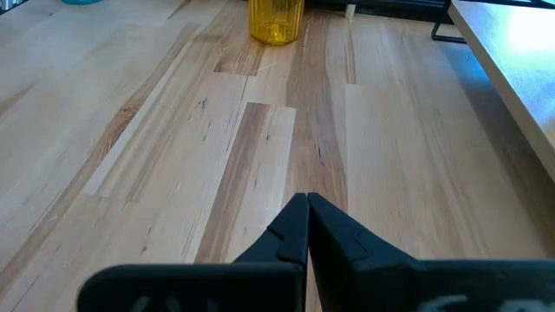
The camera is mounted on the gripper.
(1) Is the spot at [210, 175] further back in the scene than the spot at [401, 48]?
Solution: No
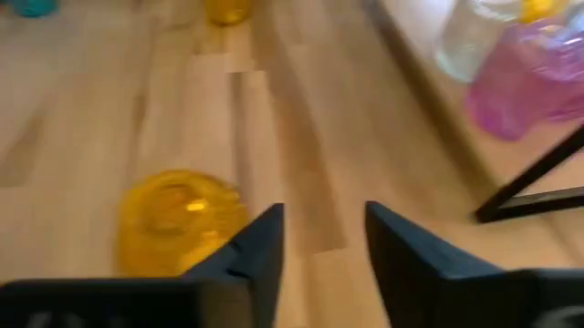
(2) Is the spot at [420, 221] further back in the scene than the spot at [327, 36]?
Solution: No
